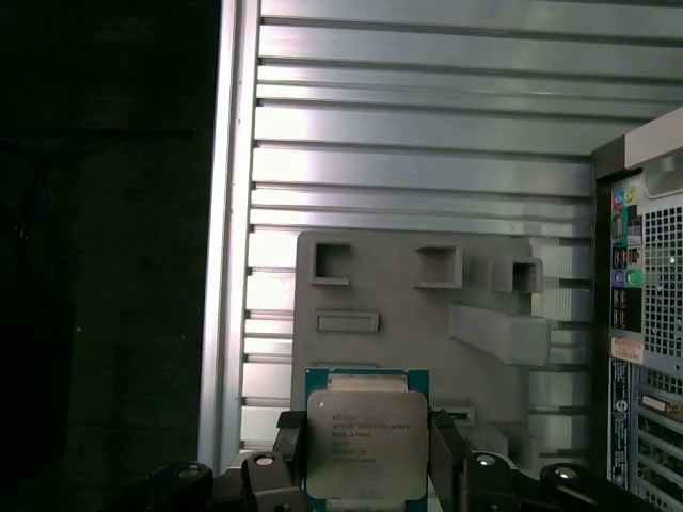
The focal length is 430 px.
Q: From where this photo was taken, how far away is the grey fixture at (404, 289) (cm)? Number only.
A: 38.9
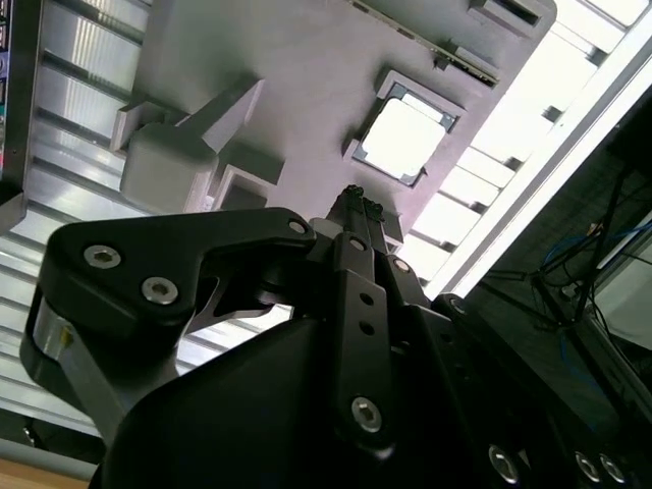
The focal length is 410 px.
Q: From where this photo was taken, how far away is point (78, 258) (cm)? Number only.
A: 7.0
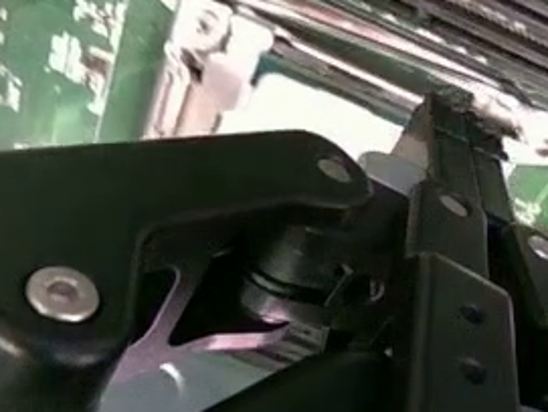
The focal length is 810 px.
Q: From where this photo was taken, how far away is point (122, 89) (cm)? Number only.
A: 20.2
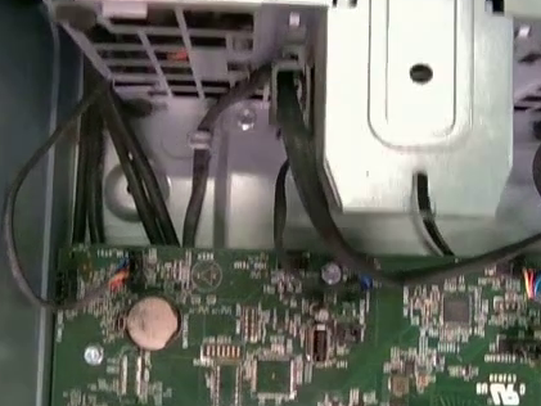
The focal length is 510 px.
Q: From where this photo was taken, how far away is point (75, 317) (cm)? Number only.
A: 20.0
